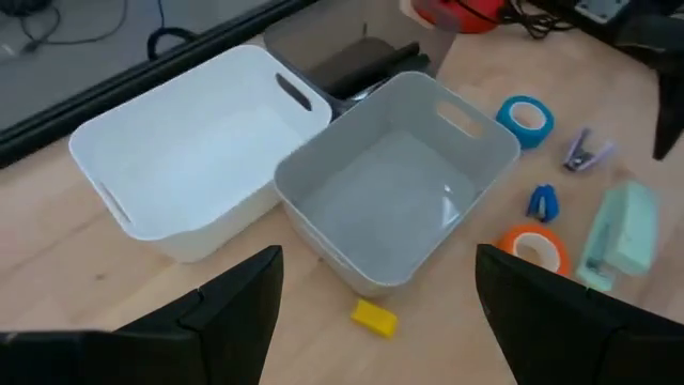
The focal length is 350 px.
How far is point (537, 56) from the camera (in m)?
0.491
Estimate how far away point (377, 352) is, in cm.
29.2
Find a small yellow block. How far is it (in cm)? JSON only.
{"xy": [371, 316], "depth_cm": 28.9}
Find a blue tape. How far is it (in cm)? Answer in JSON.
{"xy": [530, 137], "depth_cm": 39.5}
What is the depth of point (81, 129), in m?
0.288
